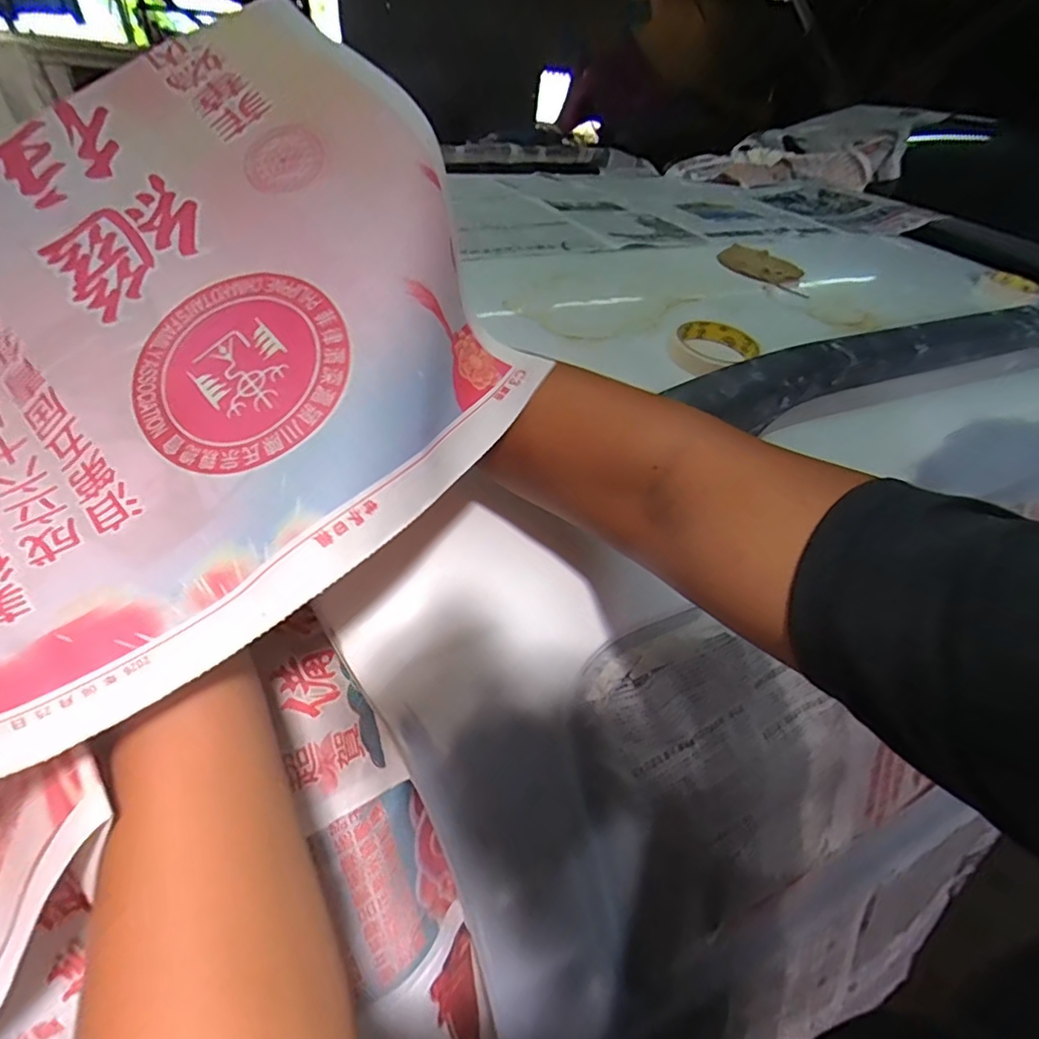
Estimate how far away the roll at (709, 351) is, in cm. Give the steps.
Endpoints: (672, 359), (749, 334)
True size ≈ 7.9 cm
Size in pixels = √((749 − 672)² + (359 − 334)²) = 81 px
Focal length ≈ 550 px
Distance = focal length × true size ÷ size in pixels = 550 × 7.9 ÷ 81 = 53.6 cm
